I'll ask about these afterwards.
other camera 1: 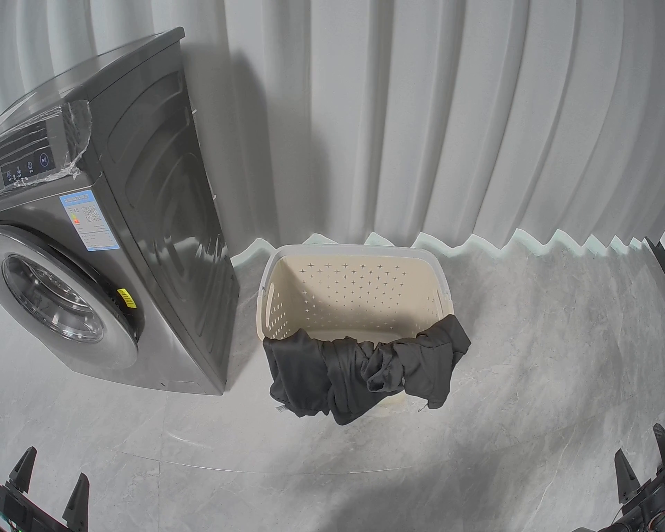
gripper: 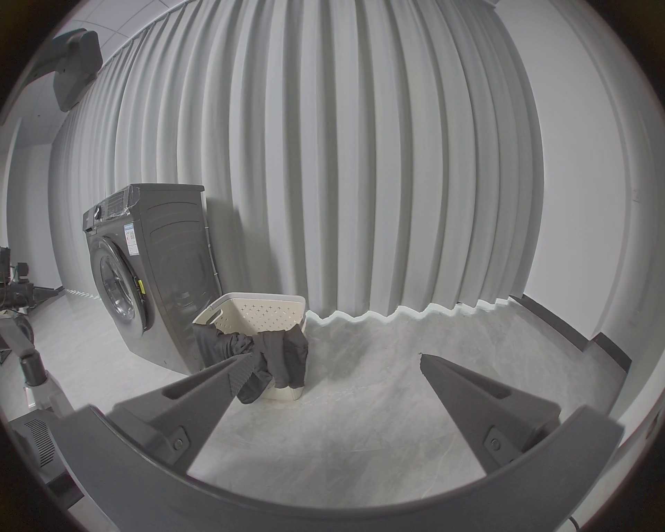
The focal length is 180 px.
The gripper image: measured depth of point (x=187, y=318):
63 cm
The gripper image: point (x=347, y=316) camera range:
111 cm
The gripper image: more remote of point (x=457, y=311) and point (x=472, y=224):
point (x=457, y=311)
